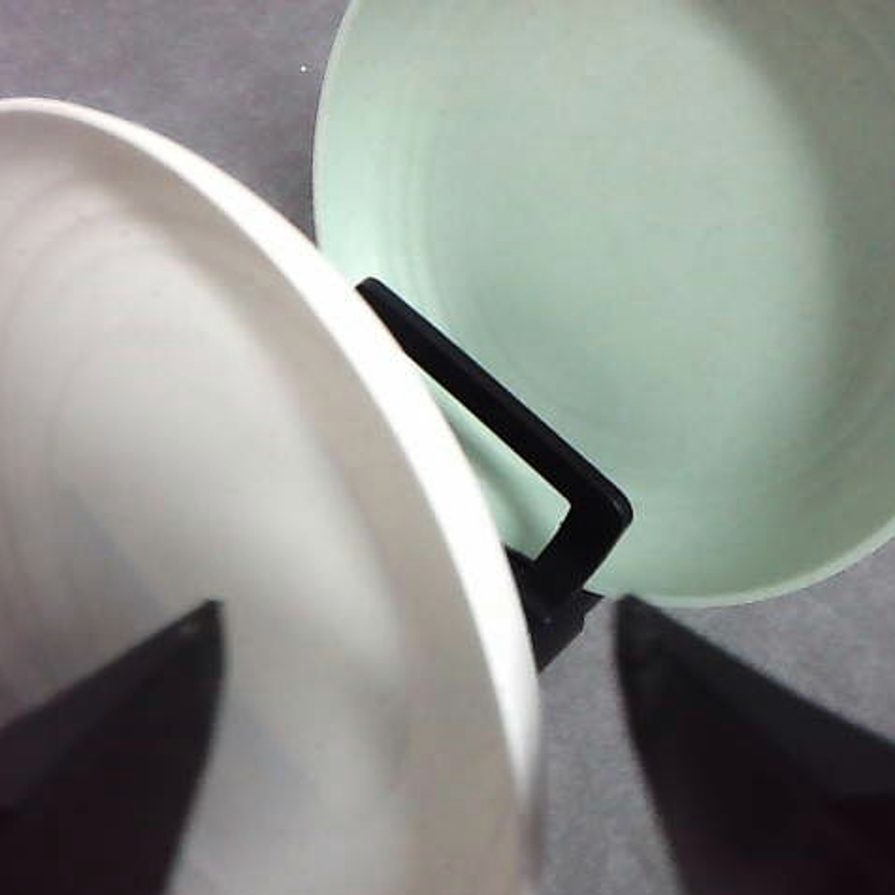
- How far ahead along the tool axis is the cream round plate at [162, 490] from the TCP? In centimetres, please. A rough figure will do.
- Approximately 6 cm.
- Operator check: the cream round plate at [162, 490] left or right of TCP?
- Looks like left.
